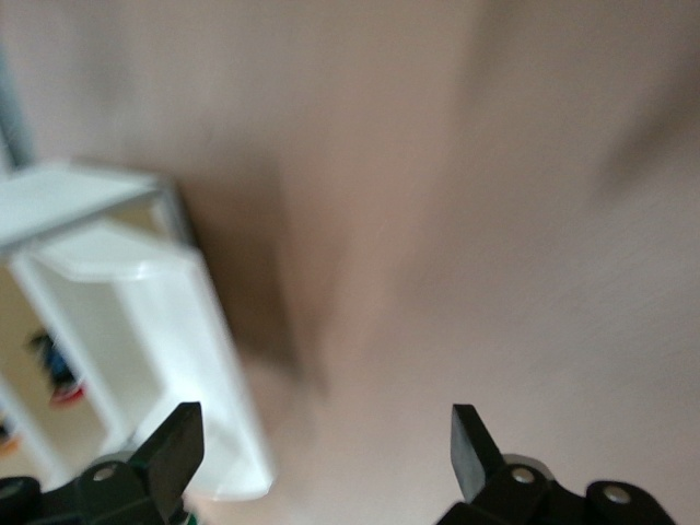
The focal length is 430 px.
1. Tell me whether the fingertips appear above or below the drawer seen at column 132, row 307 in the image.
below
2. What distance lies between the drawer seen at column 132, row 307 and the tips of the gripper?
38.5 cm
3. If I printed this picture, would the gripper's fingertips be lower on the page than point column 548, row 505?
no
